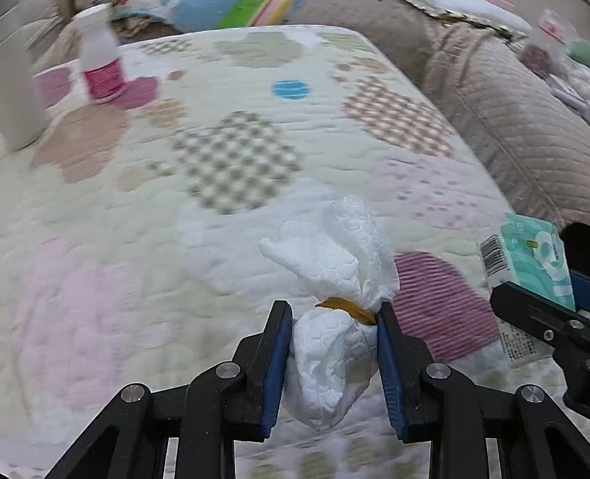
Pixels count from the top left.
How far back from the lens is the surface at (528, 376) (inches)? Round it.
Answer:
7 in
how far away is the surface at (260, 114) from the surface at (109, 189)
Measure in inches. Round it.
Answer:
6 in
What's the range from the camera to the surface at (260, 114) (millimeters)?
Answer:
287 mm
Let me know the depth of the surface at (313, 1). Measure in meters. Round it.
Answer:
0.81 m
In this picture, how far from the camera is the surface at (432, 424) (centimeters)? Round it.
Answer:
6 cm
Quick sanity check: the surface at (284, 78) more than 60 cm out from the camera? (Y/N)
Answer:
N
